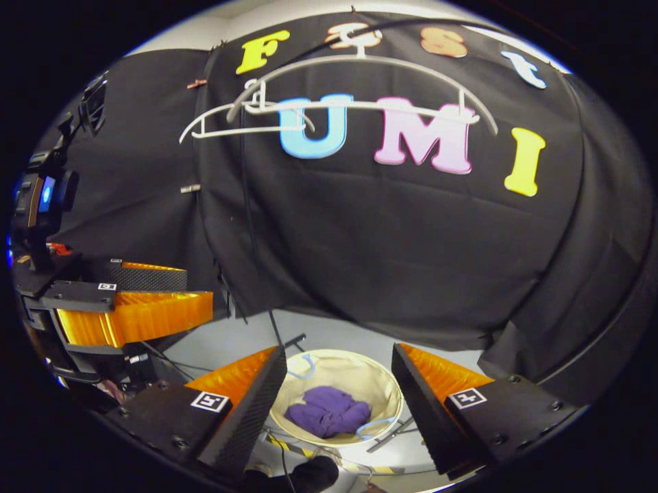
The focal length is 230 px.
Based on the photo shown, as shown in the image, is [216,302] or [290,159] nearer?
[290,159]

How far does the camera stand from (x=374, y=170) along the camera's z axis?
0.70 m

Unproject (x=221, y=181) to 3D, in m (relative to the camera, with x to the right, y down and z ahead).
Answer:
(-0.519, -0.356, 0.921)

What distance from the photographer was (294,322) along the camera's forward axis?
44.83 inches

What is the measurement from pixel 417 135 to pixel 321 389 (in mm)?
1001

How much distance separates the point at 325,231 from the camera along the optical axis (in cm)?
87.3

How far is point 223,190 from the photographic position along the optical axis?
939mm

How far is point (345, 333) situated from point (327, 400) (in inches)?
21.04

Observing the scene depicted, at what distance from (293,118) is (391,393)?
1.12 metres

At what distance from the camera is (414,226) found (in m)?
0.74

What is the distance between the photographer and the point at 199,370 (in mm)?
827

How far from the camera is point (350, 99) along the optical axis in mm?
610

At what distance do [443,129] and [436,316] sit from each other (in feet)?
2.97

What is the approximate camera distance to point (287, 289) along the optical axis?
3.736 ft

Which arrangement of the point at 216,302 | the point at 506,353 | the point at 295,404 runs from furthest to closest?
the point at 216,302, the point at 506,353, the point at 295,404

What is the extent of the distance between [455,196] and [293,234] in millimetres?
665

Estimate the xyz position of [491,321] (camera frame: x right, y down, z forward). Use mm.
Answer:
(826, 430, 824)

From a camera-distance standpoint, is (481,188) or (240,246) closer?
(481,188)

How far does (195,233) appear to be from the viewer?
3.215 feet

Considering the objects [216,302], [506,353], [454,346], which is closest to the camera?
[506,353]

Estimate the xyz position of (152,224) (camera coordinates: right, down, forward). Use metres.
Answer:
(-0.837, -0.123, 0.777)

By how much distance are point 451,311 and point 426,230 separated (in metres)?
0.49

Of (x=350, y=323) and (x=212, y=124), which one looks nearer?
(x=212, y=124)
